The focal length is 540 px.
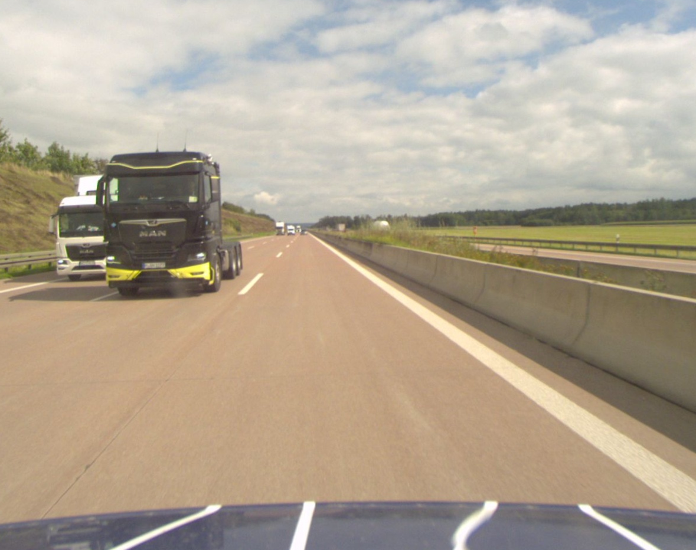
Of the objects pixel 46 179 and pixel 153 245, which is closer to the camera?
pixel 153 245

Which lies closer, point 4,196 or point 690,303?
point 690,303

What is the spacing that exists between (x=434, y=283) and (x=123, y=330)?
7.10 meters

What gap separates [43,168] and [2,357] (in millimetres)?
61070

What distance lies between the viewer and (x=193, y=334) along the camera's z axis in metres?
8.77

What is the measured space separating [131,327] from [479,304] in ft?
20.4

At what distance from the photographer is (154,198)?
14.1m

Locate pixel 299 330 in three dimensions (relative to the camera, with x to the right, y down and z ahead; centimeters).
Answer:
(-85, 89, 882)

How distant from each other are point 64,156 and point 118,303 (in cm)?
6411

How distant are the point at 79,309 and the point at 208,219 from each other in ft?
11.5

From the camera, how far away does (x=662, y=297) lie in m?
8.37

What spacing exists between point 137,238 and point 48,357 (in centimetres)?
515

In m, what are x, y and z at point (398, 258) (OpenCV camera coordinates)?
(1.60, -0.62, 18.55)

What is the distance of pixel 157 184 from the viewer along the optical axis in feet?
45.5

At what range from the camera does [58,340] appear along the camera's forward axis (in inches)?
333

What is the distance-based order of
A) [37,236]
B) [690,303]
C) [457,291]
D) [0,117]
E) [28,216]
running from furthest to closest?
[0,117], [28,216], [37,236], [457,291], [690,303]

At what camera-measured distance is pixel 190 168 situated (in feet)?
40.0

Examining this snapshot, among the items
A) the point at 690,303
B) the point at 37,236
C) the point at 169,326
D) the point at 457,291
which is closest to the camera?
the point at 690,303

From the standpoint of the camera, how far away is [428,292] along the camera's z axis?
13079mm

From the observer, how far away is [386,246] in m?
21.7

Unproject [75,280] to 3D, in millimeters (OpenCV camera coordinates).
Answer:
(-9939, 165, 18795)

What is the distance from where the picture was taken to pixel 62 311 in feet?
38.5

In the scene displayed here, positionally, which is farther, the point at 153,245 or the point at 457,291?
the point at 153,245
